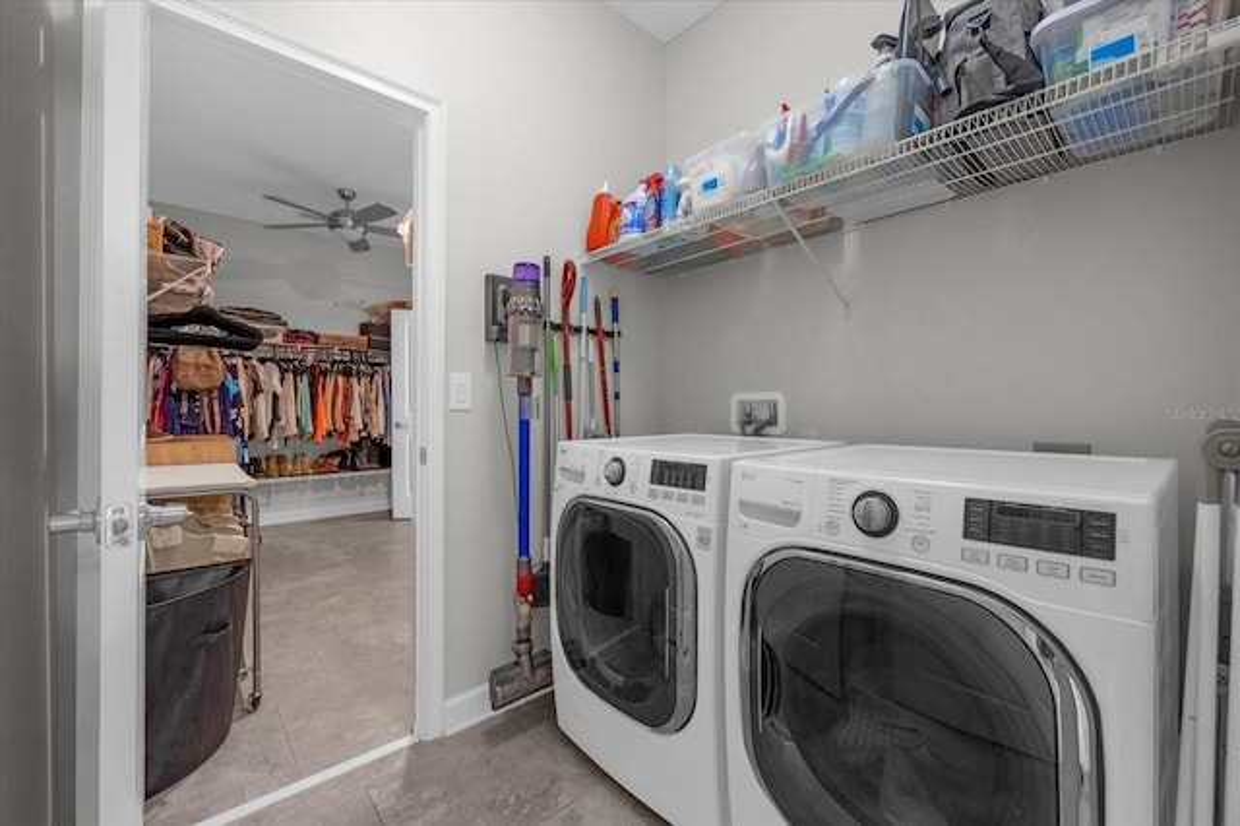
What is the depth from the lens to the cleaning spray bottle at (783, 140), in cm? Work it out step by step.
Edge pixels: (785, 104), (779, 185)
Physical span across the view ≈ 22.5 cm
Span in the image = √((785 − 779)² + (185 − 104)²) = 81 px
Focal length ≈ 520 px
Depth = focal length × physical span / span in the image = 520 × 22.5 / 81 = 144.4 cm
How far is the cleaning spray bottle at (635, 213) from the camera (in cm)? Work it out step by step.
Edge pixels: (640, 181), (636, 236)
Physical span across the view ≈ 20.5 cm
Span in the image = √((640 − 636)² + (236 − 181)²) = 55 px
Depth = focal length × physical span / span in the image = 520 × 20.5 / 55 = 193.8 cm
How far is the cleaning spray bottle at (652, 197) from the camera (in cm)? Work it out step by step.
Edge pixels: (653, 172), (653, 229)
Physical span across the view ≈ 20.9 cm
Span in the image = 229 − 172 = 57 px
Depth = focal length × physical span / span in the image = 520 × 20.9 / 57 = 190.7 cm
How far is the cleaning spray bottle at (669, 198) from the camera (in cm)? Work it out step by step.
Edge pixels: (670, 165), (669, 223)
Physical span across the view ≈ 20.3 cm
Span in the image = √((670 − 669)² + (223 − 165)²) = 58 px
Depth = focal length × physical span / span in the image = 520 × 20.3 / 58 = 182.0 cm
